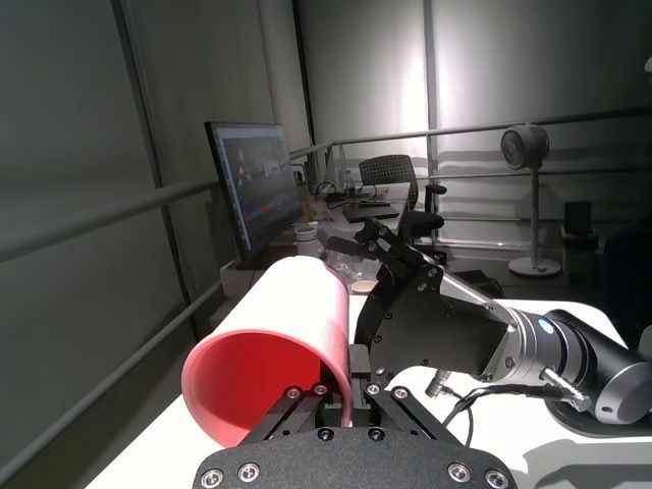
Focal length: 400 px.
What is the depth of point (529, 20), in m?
2.634
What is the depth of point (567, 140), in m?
2.803
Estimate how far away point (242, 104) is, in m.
2.128
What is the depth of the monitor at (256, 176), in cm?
123.1
